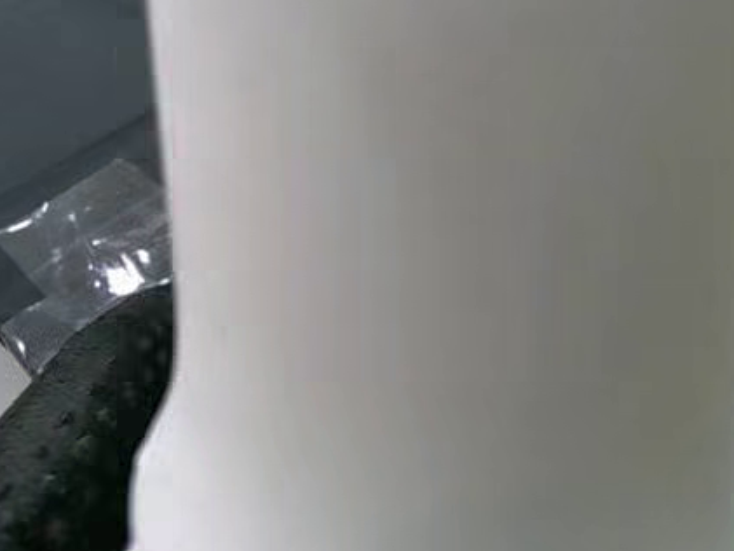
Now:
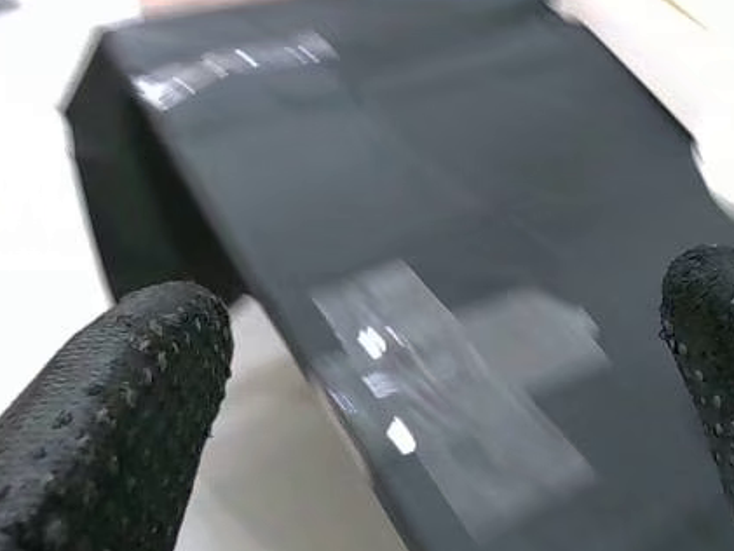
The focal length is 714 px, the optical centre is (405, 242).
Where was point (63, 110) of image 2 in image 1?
out of view
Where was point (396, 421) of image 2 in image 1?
hidden
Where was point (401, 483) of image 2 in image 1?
hidden
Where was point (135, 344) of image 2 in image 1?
on the gripper
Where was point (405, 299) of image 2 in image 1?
[119, 200]
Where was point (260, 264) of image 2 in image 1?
out of view
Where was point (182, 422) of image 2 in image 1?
on the gripper
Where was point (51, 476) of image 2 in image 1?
on the gripper
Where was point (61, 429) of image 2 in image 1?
on the gripper
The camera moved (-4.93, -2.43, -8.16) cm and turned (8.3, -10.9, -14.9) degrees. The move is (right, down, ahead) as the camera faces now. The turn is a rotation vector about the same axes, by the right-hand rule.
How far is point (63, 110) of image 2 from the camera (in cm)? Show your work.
In image 1: out of view, so can't triangulate
Depth by eye ~ 82.9 cm
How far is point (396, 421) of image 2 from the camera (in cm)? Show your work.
In image 1: hidden, so can't triangulate
Depth by eye ~ 28.2 cm
